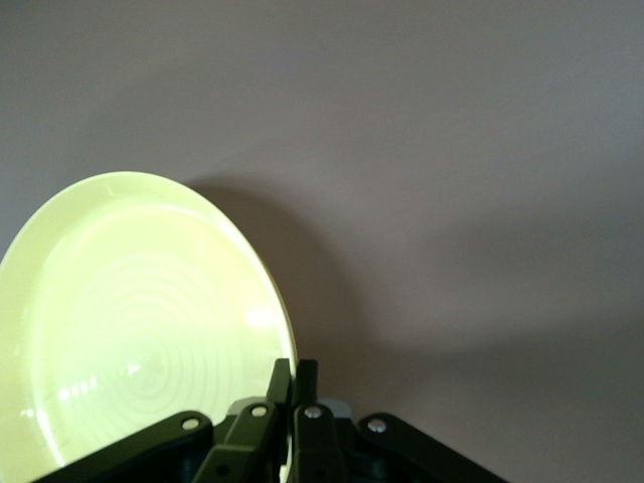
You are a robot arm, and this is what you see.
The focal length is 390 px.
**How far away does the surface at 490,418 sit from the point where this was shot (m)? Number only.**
0.181

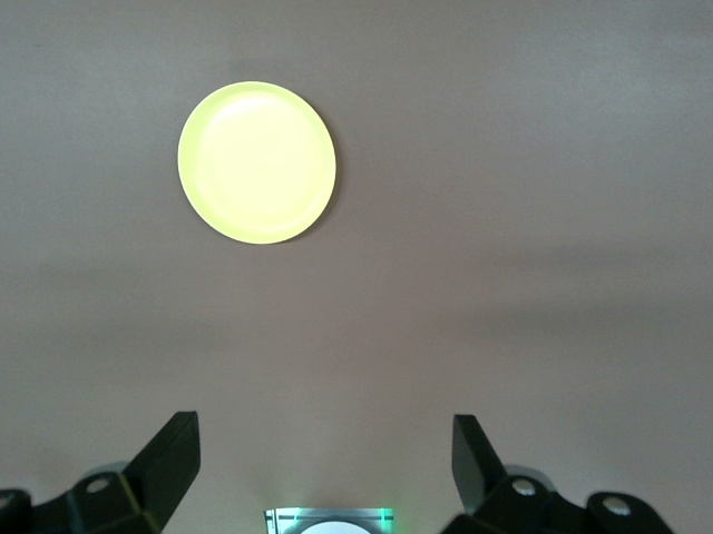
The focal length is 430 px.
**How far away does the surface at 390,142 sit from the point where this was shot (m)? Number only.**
0.509

